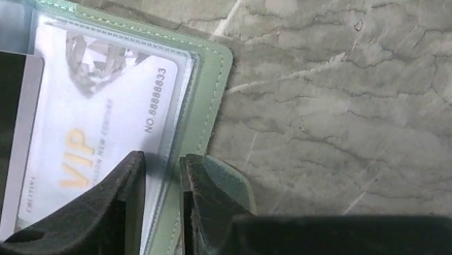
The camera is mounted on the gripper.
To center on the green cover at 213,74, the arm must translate right.
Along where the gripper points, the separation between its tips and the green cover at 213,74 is 0.020 metres.
